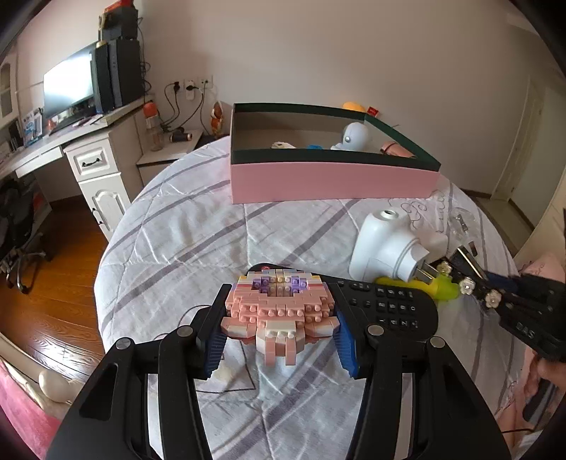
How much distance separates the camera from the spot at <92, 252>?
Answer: 0.973 metres.
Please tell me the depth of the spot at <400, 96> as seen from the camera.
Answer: 1.122 metres.
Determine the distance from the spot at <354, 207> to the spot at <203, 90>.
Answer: 1.204 metres.
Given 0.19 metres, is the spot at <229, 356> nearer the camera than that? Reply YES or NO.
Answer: YES.
